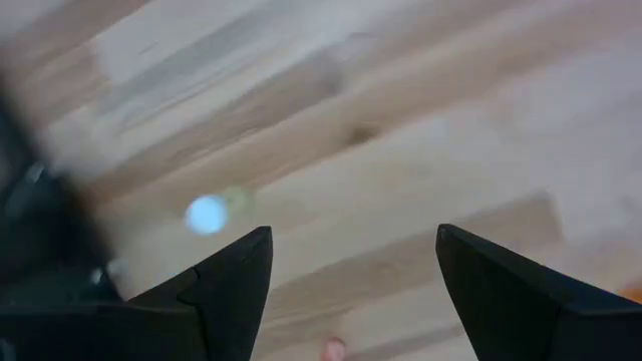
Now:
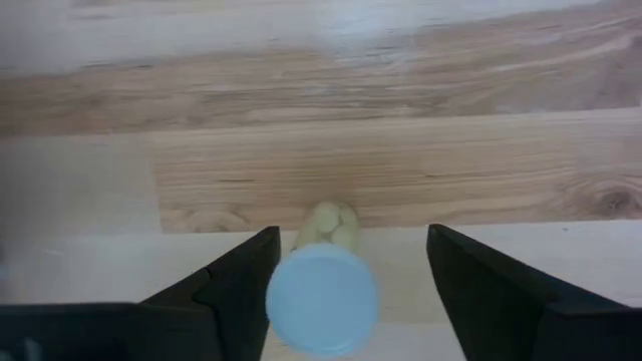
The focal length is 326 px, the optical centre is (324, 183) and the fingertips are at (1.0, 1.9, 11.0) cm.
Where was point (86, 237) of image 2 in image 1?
[151, 233]
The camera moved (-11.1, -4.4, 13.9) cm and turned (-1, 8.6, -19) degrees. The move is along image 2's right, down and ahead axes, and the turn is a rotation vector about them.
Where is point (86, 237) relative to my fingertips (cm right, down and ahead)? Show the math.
Match in image 1: (151, 233)
Lens distortion: small
Corrected for the turn = (151, 233) rotated by (1, -8.6, 19) degrees = (76, 159)
Shift in y = 159 - 237 = -78 px
Pixels from centre = 159 - 183 = -24 px
Depth = (focal length * move down - pixels from centre * move ahead) / shift = (326 * (-4.4) - (-24) * 13.9) / (-78) = (-1434.4 - (-333.6)) / (-78) = -1100.8 / (-78) = 14.1 cm
Right of the camera = (x - centre x) * depth / focal length = (86 - 324) * 14.1 / 326 = -10.3 cm
Down from the camera = (y - centre y) * depth / focal length = (237 - 183) * 14.1 / 326 = 2.3 cm
From the fingertips = (right, down, depth) - fingertips = (-10.3, 2.3, 14.1) - (1.0, 1.9, 11.0) = (-11.3, 0.4, 3.1) cm
Would the fingertips close on that exact spot? no
